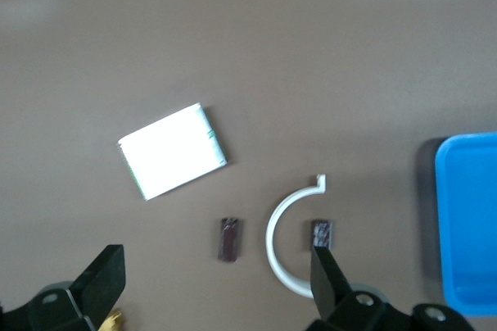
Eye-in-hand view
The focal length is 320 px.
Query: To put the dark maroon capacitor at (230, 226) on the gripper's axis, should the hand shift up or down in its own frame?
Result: down
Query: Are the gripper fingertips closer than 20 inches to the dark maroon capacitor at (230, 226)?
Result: yep
